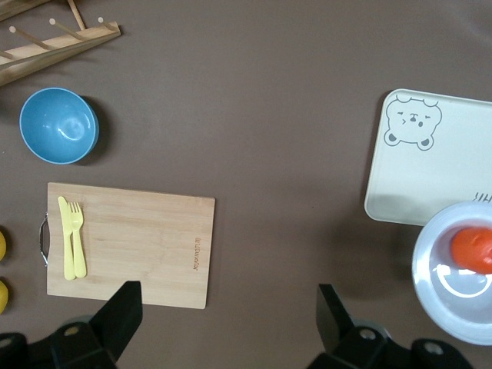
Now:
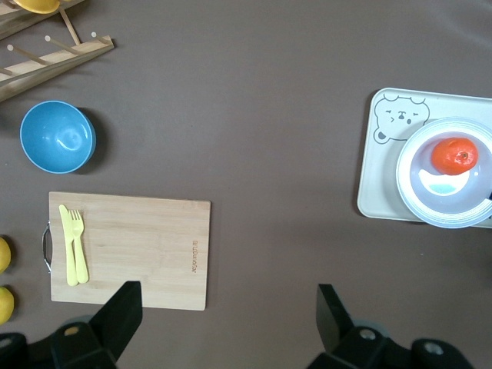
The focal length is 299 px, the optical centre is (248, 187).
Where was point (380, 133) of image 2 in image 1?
[391, 135]
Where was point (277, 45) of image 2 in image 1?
[290, 40]
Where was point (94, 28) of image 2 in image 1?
[101, 13]
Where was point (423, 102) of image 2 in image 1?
[436, 105]
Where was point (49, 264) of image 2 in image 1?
[46, 256]
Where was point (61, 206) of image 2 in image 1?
[60, 197]
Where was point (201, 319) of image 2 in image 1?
[201, 317]
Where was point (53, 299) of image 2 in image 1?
[49, 293]
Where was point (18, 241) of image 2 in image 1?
[14, 232]
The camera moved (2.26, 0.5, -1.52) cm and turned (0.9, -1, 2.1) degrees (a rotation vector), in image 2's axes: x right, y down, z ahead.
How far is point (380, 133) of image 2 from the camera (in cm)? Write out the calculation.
In image 1: (391, 135)
Lens distortion: small
With the camera's turn undone = (391, 135) rotated by (-0.9, 1, -2.1) degrees = (395, 134)
Parallax in x = 395 - 380 = 15 px
Pixels from centre = 395 - 248 = 147 px
Depth = (focal length × move right - pixels from centre × move ahead) / parallax = (299 × 2.26 - 147 × (-1.52)) / 15 = (675.74 - (-223.44)) / 15 = 899.18 / 15 = 59.9 cm
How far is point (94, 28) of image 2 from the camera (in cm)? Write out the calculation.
In image 1: (101, 13)
Lens distortion: small
With the camera's turn undone = (101, 13) rotated by (-0.9, 1, -2.1) degrees = (103, 26)
Parallax in x = 103 - 94 = 9 px, too small to triangulate
Depth ≈ 57.5 cm
